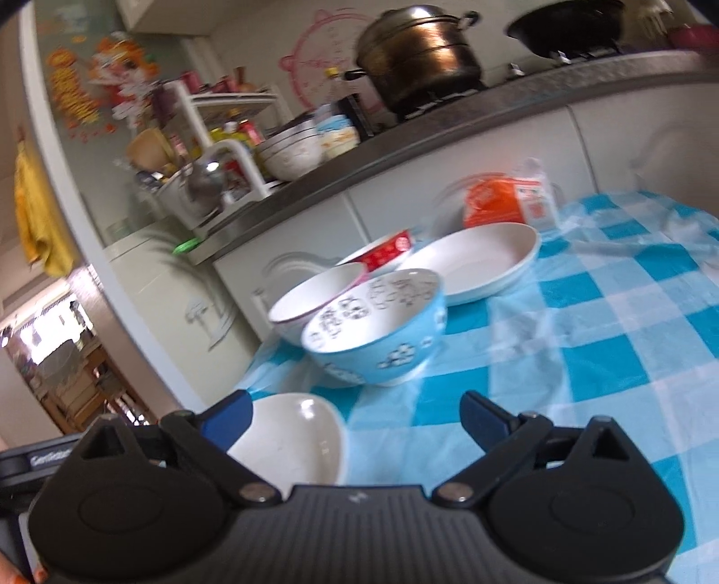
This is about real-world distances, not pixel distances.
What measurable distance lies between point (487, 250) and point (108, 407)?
8.935 feet

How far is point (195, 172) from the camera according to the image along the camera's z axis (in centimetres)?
53.9

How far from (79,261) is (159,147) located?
29.1 centimetres

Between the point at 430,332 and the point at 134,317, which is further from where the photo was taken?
the point at 134,317

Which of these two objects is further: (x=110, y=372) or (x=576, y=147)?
(x=110, y=372)

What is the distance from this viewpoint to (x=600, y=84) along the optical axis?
10.89 inches

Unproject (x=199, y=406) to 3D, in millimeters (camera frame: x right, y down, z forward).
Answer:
(-351, 200, 662)

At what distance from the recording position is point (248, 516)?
0.048m

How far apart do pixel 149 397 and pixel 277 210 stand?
0.513 meters

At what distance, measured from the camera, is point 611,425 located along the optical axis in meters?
0.068

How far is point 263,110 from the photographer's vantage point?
0.840m

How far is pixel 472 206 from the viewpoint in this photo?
403 mm

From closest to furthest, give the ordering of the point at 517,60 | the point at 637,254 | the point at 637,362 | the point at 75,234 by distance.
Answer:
1. the point at 637,362
2. the point at 637,254
3. the point at 75,234
4. the point at 517,60

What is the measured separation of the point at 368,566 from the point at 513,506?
1.10 inches

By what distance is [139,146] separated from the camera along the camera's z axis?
0.484 meters

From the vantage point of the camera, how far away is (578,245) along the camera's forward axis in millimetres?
293

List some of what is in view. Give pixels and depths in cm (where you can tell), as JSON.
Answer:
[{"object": "orange packet", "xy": [494, 202], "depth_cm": 37.3}, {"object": "blue cartoon bowl", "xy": [378, 328]}, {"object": "red bowl", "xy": [387, 247], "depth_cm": 39.0}]

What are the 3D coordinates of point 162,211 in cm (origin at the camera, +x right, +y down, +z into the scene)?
(-49.3, -26.2, 71.2)
